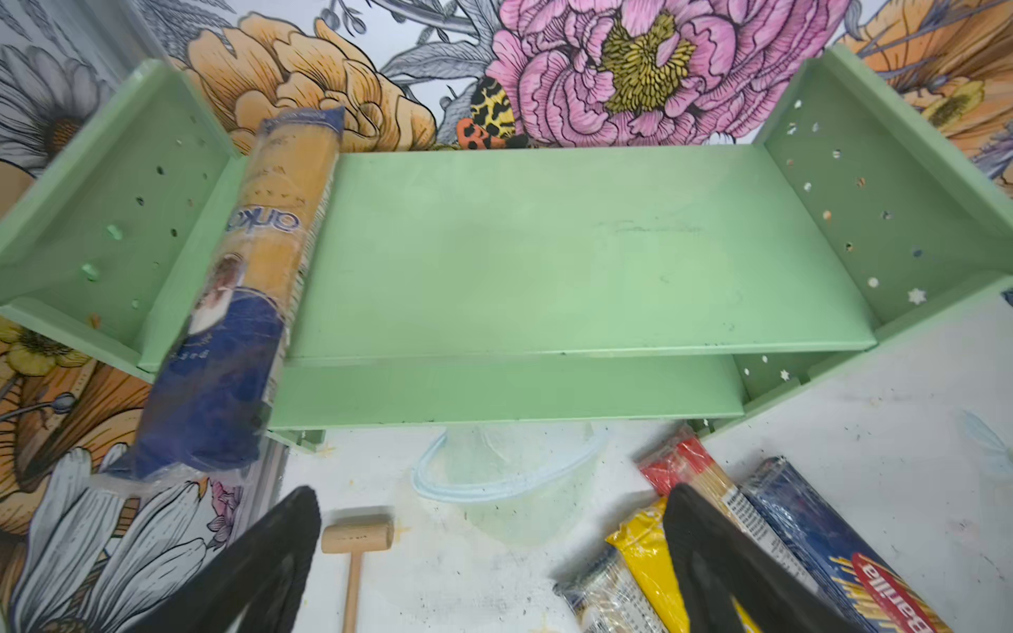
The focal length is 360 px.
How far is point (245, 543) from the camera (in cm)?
7.3
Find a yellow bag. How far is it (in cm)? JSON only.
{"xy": [638, 539], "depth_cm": 38.8}
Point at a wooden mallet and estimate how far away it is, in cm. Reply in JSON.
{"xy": [360, 537], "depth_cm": 39.3}
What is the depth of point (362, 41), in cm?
34.3
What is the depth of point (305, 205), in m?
0.264
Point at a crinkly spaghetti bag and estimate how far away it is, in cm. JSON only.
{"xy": [206, 416], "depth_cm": 17.1}
